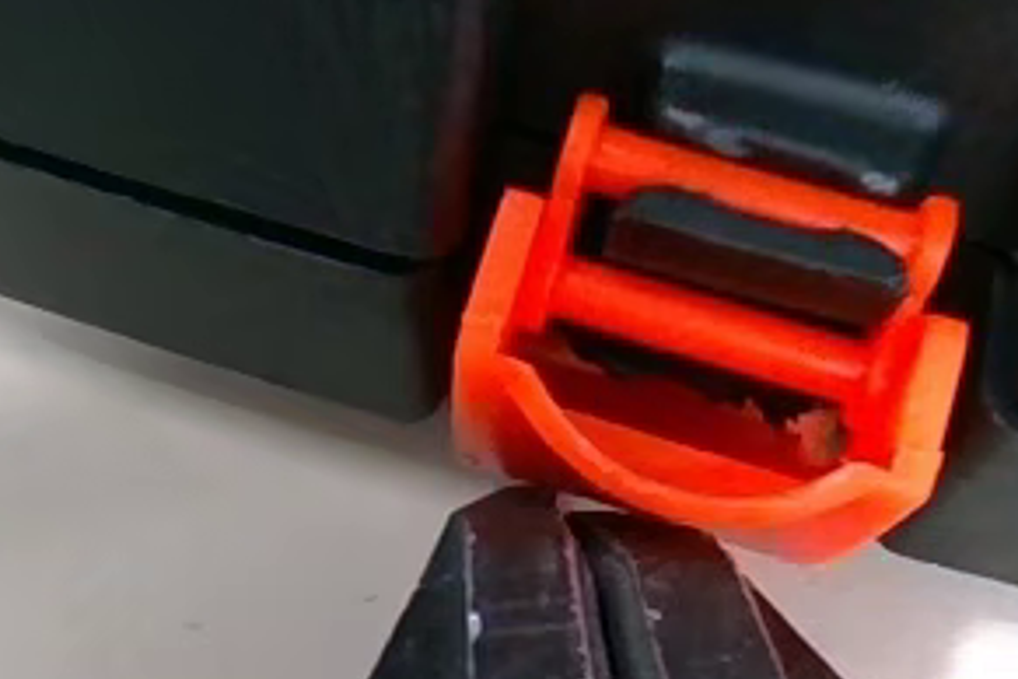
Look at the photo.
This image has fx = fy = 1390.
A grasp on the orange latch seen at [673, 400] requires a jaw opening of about 2.8 cm.
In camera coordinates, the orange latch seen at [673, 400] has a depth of 8.4 cm.
